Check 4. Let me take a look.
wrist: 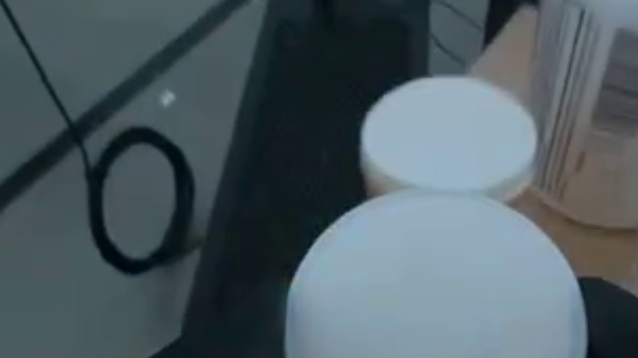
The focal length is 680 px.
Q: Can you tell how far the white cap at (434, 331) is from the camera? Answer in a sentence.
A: From where the picture was taken, the white cap at (434, 331) is about 0.097 m away.
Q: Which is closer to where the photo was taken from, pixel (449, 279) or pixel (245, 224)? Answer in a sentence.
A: In this photo, of pixel (449, 279) and pixel (245, 224), the one closer to the camera is pixel (449, 279).
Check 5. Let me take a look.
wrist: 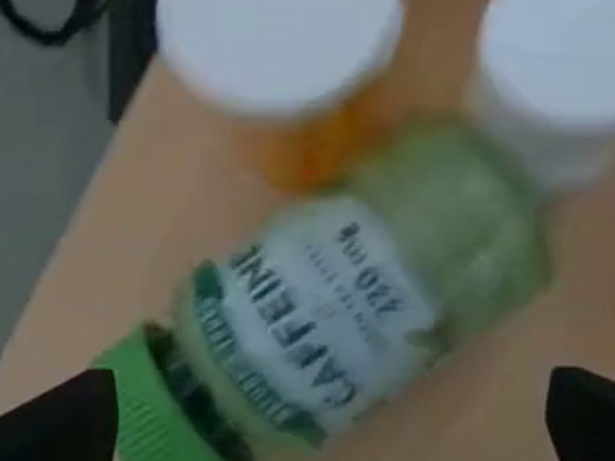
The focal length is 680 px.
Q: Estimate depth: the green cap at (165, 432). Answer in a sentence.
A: The distance from the camera to the green cap at (165, 432) is 0.121 m.
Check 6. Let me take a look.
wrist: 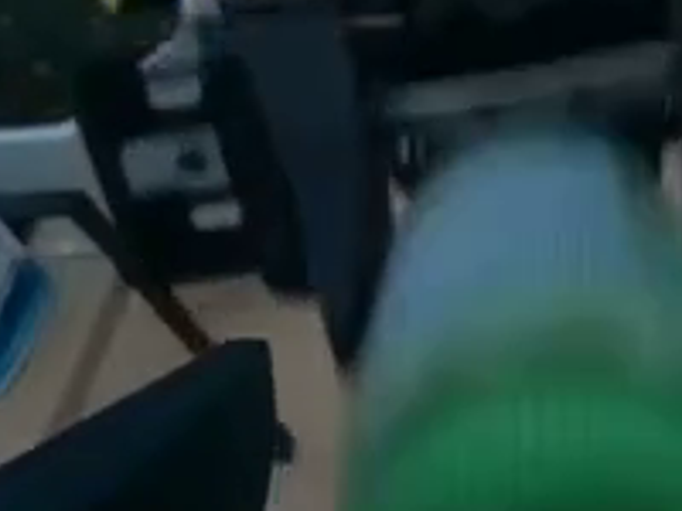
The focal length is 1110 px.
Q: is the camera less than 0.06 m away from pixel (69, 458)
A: no
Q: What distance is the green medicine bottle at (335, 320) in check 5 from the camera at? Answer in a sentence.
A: In camera coordinates, the green medicine bottle at (335, 320) in check 5 has a depth of 0.117 m.
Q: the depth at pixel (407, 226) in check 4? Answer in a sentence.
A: The distance from the camera to pixel (407, 226) in check 4 is 0.104 m.
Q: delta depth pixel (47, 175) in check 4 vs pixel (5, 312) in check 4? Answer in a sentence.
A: The range offset of pixel (47, 175) in check 4 beyond pixel (5, 312) in check 4 is 0.230 m.
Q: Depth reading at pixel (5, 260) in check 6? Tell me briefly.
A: The depth of pixel (5, 260) in check 6 is 0.363 m.
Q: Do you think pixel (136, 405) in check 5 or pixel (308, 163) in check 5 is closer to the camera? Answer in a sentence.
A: In the depth comparison of pixel (136, 405) in check 5 and pixel (308, 163) in check 5, the closer one is pixel (136, 405) in check 5.
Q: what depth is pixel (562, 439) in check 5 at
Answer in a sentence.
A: Pixel (562, 439) in check 5 appears at a camera distance of 0.104 m.
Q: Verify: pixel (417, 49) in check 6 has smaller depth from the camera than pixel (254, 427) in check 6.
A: no
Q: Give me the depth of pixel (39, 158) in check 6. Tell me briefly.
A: The depth of pixel (39, 158) in check 6 is 0.481 m.
